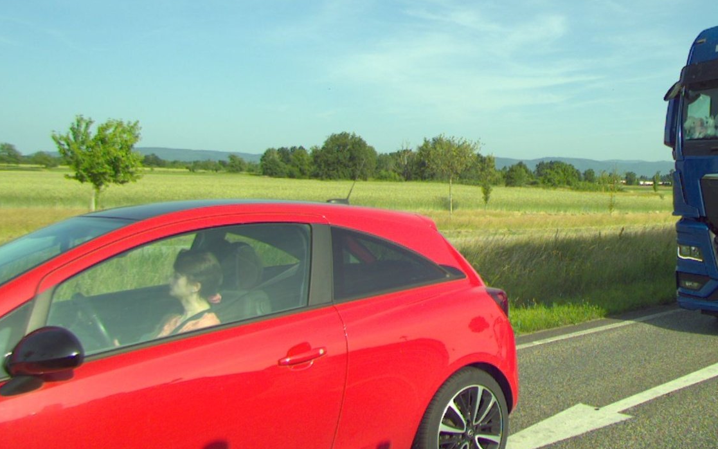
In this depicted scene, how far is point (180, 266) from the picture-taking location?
2.92m

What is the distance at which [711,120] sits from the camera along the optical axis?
23.1 feet

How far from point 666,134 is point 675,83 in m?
0.80

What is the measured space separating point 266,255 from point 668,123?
21.3 ft

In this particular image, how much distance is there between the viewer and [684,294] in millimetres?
7334

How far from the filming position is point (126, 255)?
245 cm

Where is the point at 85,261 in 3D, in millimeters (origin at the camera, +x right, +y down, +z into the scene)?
(-932, 120, 2362)

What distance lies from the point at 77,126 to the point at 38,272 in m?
26.1

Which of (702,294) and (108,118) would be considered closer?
(702,294)

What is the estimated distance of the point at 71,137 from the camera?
26475 mm

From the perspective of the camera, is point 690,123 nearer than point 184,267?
No

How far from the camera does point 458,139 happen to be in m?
31.6

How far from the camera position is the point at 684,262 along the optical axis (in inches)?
287

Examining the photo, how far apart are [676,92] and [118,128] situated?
22.6 meters

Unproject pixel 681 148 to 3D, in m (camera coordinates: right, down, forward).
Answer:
(3.91, -0.88, 7.29)

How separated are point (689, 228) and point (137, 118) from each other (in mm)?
23465

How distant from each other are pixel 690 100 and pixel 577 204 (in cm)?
5330

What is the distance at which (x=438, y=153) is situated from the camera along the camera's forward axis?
33.2m

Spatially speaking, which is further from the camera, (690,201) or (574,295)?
(574,295)

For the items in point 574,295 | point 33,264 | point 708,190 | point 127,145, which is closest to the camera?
point 33,264

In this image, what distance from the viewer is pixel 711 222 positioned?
7.48m

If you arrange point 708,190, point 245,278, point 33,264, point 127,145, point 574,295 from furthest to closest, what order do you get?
point 127,145 > point 574,295 > point 708,190 > point 245,278 > point 33,264

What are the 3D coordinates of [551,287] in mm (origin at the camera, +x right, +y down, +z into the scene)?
(3279, 1035, 10593)
